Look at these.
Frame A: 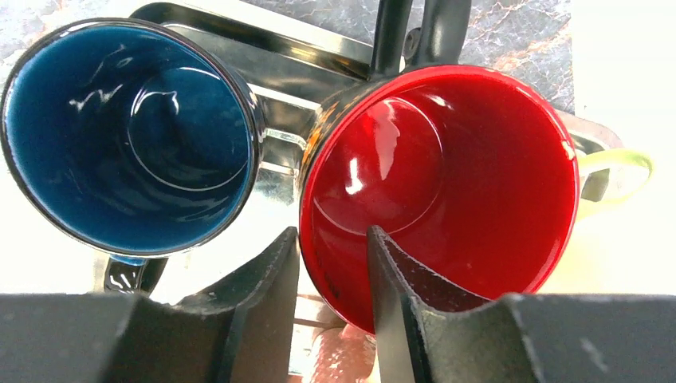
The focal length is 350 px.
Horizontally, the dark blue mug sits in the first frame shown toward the left.
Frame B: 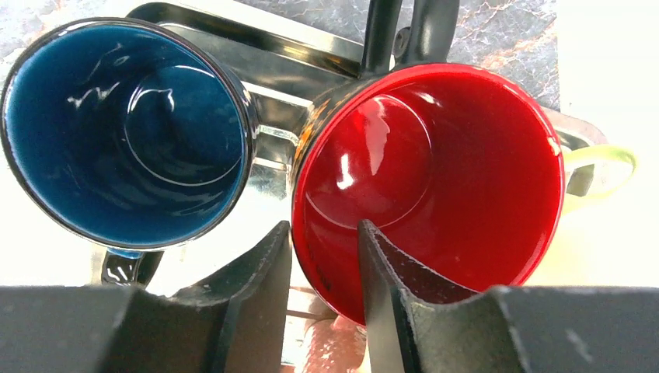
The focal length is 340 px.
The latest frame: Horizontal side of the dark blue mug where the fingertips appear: right
